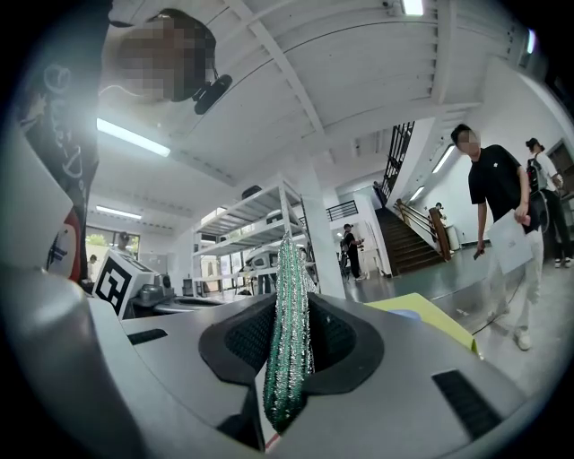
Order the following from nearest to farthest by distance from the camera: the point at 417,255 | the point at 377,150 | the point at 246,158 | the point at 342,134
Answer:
the point at 342,134, the point at 246,158, the point at 417,255, the point at 377,150

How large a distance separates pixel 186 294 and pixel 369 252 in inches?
233.95

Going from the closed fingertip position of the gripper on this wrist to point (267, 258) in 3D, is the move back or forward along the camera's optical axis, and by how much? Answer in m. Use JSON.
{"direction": "forward", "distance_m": 1.260}

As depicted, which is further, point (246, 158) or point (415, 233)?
point (415, 233)

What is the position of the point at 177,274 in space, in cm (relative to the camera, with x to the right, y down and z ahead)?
(-398.3, 157.5, 369.2)

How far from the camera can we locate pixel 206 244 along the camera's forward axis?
4900 millimetres

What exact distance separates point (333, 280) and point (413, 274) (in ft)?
7.198

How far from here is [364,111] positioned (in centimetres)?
149.6

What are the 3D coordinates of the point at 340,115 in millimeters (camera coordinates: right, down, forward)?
(692, -1668, 1577)

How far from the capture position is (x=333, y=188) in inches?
277.58

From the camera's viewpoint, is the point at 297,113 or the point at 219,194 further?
the point at 219,194

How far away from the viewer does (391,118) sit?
4.533ft

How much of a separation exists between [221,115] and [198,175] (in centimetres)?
133.9

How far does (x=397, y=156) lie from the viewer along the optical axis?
3398 mm

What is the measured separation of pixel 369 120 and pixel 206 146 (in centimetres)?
247.7

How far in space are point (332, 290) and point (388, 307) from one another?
785 millimetres

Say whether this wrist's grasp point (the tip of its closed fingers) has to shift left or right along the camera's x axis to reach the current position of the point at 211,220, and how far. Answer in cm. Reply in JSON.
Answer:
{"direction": "left", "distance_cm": 124.0}

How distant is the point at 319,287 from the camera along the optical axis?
56.62 inches

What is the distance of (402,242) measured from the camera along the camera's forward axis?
10.641 feet

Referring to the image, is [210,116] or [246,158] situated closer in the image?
[210,116]

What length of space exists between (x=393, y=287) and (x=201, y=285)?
605.4 cm

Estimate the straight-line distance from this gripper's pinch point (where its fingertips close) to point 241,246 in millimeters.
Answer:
1967

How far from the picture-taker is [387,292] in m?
1.856

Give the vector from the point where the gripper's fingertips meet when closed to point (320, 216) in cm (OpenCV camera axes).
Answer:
(33.7, -20.3, 148.7)

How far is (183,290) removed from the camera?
3679 mm

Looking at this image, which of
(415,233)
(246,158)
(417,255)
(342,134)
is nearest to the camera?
(342,134)

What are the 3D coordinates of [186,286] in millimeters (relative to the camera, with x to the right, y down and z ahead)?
(-3705, 2010, 3819)
